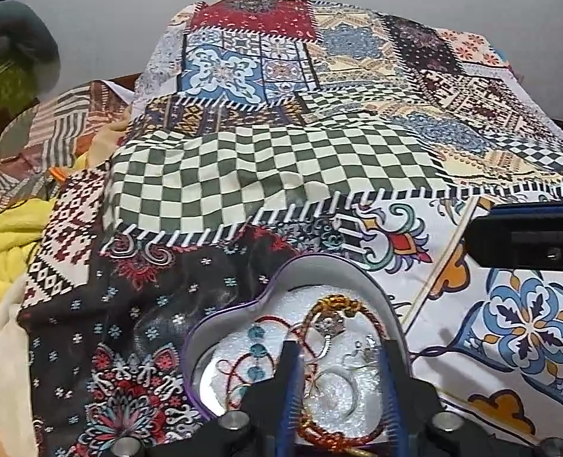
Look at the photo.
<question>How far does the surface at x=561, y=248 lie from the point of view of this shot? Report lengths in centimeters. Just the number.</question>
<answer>8.3</answer>
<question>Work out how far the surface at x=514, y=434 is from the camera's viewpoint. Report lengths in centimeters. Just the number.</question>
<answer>13.2</answer>
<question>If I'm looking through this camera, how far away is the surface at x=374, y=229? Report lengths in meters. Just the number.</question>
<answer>0.213</answer>
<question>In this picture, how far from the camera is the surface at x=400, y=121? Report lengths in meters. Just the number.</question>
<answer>0.349</answer>
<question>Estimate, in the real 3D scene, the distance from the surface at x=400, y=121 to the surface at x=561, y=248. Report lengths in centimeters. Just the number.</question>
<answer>29.4</answer>
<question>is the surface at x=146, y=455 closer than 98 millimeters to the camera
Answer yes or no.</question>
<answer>Yes.</answer>
